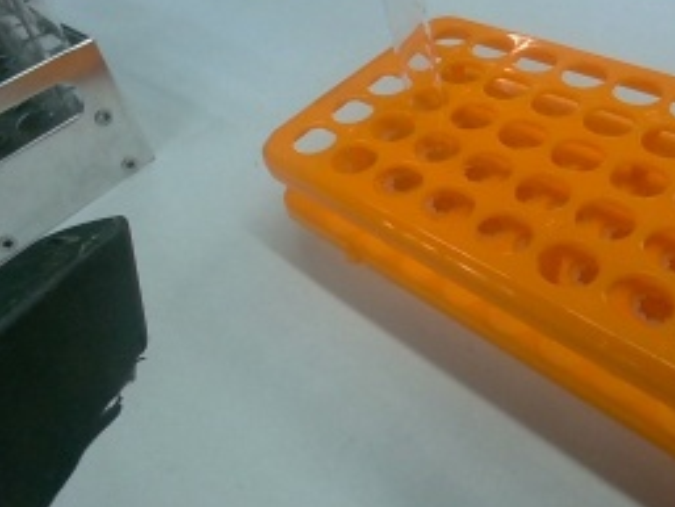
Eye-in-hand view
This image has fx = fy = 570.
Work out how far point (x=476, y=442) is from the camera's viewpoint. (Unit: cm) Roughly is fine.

18

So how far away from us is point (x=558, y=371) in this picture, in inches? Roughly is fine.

7

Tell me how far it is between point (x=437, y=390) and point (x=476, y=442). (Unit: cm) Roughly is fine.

2

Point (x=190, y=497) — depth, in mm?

192

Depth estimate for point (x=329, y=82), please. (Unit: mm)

343

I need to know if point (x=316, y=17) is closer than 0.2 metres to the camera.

No.

